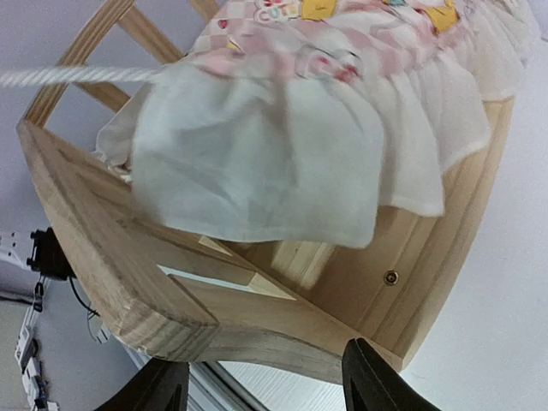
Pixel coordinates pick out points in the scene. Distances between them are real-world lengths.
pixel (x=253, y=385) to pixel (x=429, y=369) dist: 22 cm
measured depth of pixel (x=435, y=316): 27 cm
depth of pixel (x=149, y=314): 7 cm
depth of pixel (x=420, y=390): 25 cm
